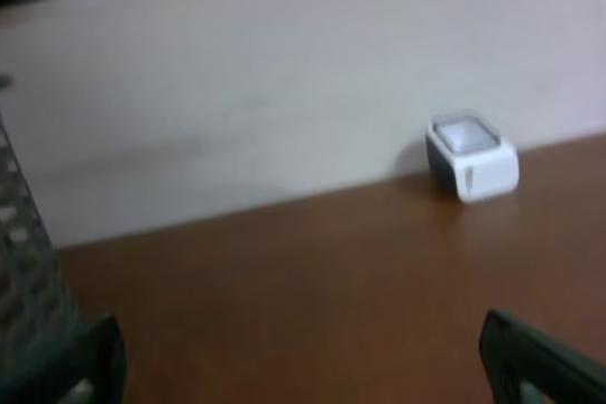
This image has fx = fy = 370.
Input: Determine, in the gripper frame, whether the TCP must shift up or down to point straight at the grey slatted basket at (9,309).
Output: Down.
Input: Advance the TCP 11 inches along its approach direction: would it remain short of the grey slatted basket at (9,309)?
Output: No.
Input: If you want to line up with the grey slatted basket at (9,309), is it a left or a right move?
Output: Left.
